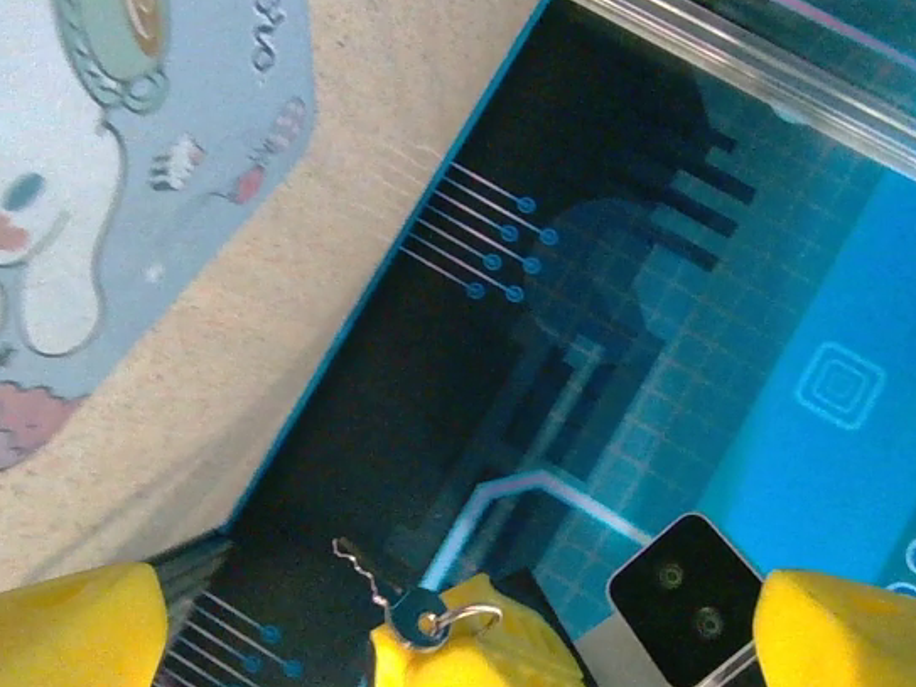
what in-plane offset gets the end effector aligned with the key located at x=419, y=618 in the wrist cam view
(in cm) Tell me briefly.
Adjust 0.8 centimeters to the left and 3.9 centimeters down.
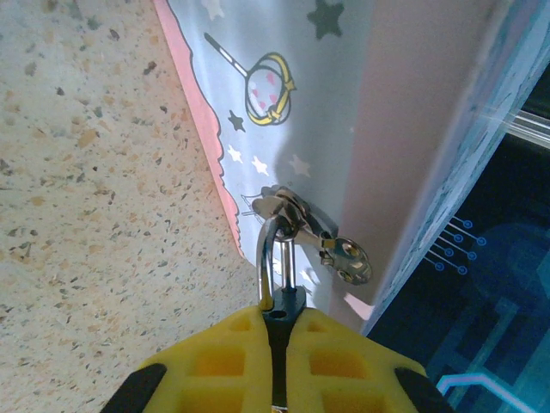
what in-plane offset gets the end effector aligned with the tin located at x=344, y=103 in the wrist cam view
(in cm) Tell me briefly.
Adjust 1.1 centimeters to the right and 6.3 centimeters up.
